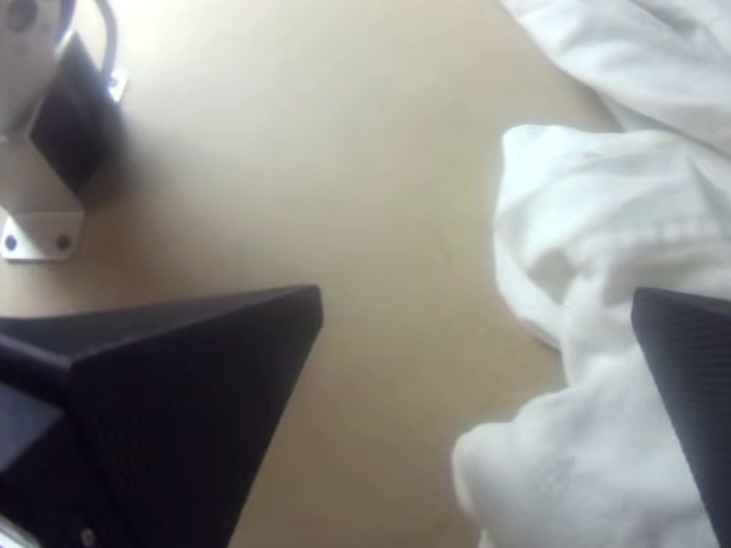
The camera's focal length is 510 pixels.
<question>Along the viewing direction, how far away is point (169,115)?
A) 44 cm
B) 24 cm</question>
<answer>B</answer>
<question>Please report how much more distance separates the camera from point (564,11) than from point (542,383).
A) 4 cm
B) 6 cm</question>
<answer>A</answer>
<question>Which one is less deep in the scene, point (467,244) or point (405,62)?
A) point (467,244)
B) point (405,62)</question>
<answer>A</answer>
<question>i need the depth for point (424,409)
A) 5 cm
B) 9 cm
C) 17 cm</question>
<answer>C</answer>
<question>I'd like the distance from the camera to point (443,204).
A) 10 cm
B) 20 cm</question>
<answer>B</answer>
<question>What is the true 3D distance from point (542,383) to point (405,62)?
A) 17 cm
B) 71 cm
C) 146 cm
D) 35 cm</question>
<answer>A</answer>
